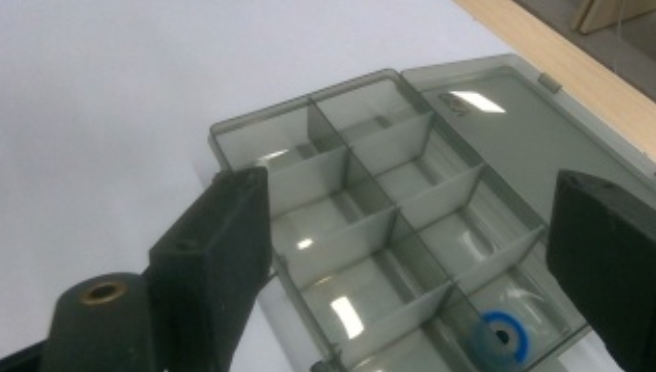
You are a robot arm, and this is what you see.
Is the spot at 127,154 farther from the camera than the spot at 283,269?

yep

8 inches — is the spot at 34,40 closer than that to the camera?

nope

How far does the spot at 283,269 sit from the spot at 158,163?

5.3 inches

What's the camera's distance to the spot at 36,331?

9.2 inches

